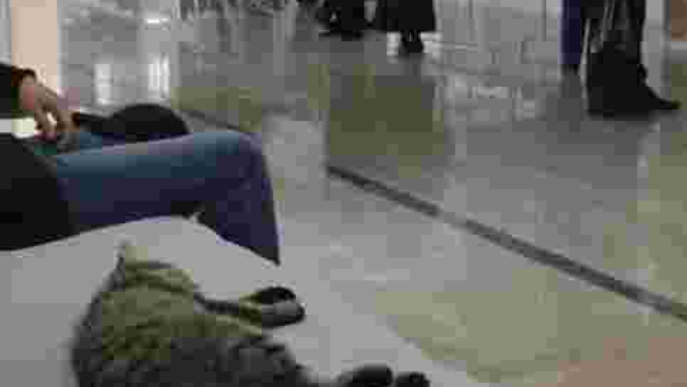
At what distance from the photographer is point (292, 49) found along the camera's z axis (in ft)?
25.3

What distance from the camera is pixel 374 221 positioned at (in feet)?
10.4

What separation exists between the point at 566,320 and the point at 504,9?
8.88m

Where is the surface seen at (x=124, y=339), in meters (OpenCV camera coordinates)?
(-0.20, 0.13, 1.09)

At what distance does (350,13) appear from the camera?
8.72 metres

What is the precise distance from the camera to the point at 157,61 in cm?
703

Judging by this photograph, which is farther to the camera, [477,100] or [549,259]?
[477,100]

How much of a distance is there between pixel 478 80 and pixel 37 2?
8.76ft

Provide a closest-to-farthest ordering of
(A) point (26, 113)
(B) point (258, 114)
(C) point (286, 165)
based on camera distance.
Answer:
(A) point (26, 113), (C) point (286, 165), (B) point (258, 114)

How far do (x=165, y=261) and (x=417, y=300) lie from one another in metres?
1.08

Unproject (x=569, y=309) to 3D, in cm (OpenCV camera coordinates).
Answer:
(47, 24, 241)

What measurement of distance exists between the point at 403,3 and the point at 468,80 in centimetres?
153

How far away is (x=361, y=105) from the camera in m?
5.21

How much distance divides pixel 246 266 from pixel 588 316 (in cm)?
108

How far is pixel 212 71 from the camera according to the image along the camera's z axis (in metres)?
6.52

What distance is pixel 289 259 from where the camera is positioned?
279 cm

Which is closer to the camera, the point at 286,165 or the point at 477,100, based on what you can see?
the point at 286,165

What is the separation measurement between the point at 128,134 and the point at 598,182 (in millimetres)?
1903

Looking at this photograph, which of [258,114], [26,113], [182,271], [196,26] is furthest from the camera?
[196,26]

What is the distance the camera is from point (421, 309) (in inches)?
95.6

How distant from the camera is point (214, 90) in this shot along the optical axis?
576 centimetres

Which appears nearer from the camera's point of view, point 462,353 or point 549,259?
point 462,353

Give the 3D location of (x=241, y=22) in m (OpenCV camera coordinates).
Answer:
(-0.89, -1.48, 9.96)
